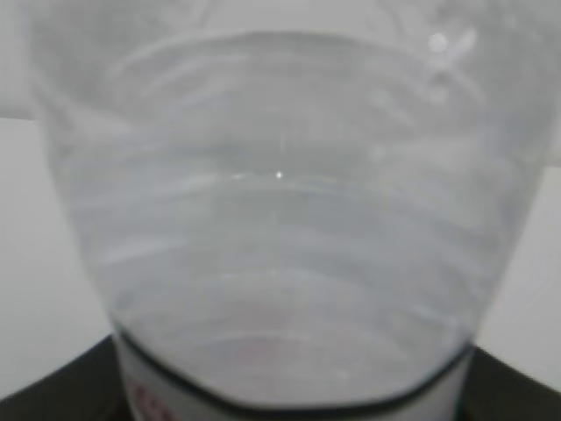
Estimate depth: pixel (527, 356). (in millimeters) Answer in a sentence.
Relative to the camera, pixel (527, 356) sits at a depth of 226 mm.
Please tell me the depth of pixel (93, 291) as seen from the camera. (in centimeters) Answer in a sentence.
The depth of pixel (93, 291) is 25.5 cm.
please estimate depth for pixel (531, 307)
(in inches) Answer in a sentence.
Pixel (531, 307) sits 9.9 in from the camera.
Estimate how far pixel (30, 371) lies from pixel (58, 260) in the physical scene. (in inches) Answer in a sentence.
Pixel (30, 371) lies at a distance from pixel (58, 260) of about 3.1 in.
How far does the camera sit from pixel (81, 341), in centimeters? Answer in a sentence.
The camera sees pixel (81, 341) at a depth of 22.7 cm.
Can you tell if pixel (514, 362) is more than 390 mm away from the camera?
no
